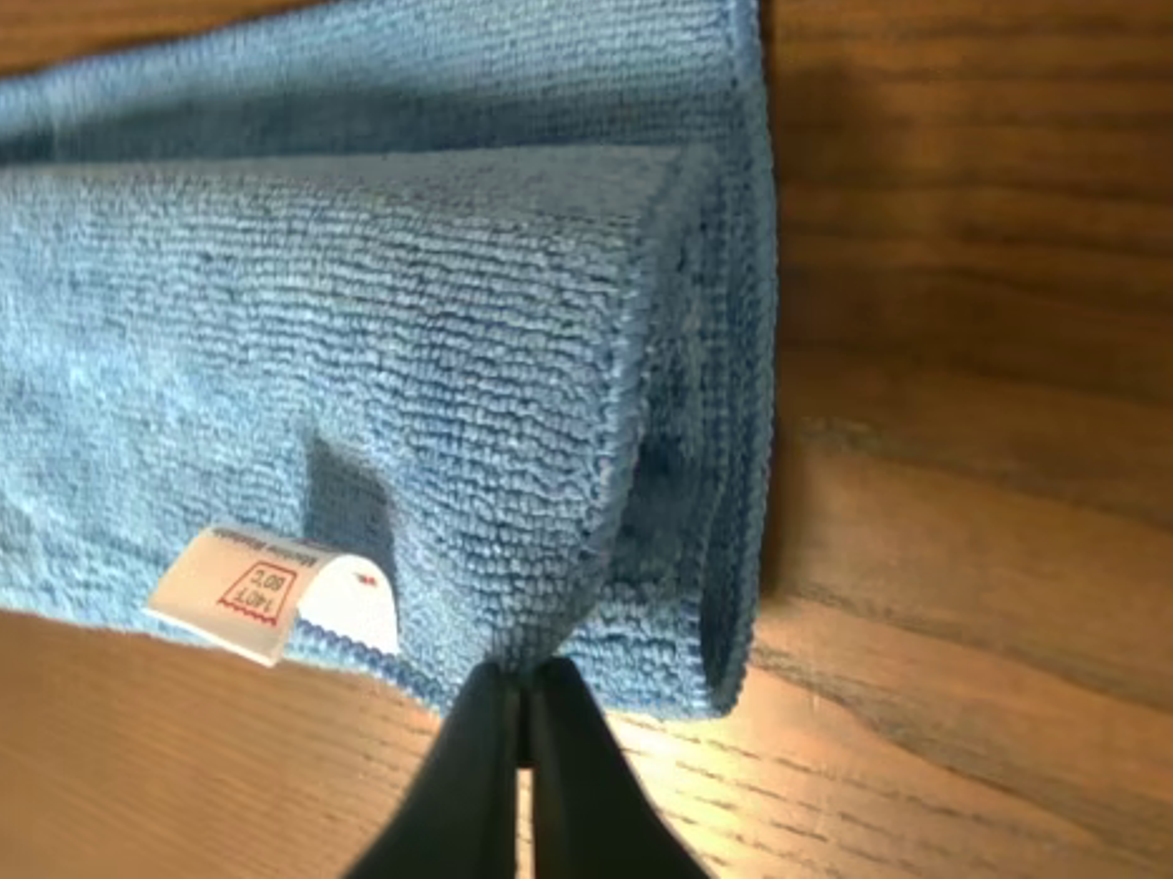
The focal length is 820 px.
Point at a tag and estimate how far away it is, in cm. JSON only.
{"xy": [249, 578], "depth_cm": 13.6}
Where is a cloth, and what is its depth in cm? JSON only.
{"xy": [305, 275], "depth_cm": 11.8}
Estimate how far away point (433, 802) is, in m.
0.062
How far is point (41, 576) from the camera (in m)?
0.187
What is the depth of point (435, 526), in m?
0.103
